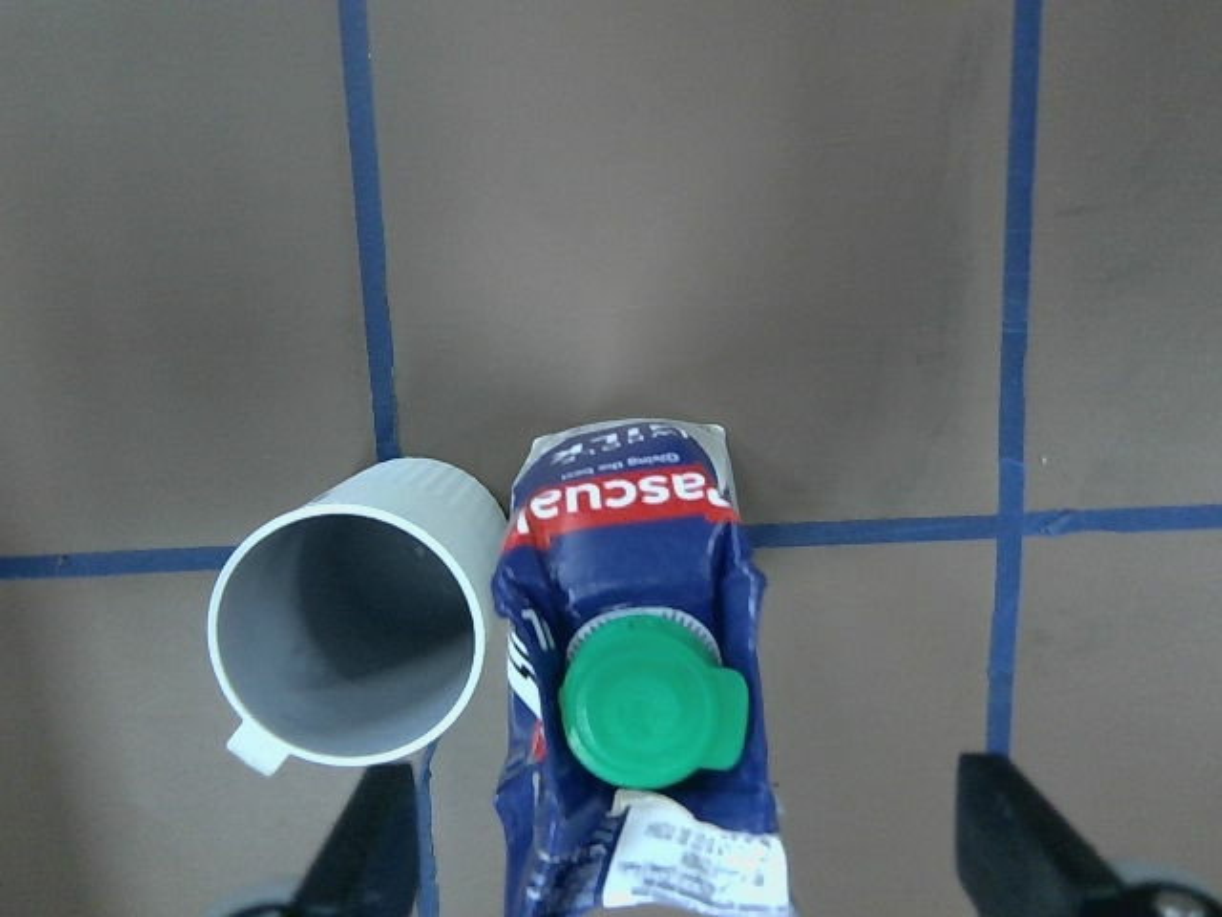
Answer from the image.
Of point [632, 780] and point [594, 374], point [632, 780] is higher.
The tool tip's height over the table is 19.9 cm.
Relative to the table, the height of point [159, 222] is 0.0 cm.
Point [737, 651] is 18.2 cm above the table.
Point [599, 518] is 17.0 cm above the table.
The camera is 34.5 cm above the table.
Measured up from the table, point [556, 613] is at 18.0 cm.
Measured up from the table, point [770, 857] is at 19.8 cm.
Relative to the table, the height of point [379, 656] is 2.8 cm.
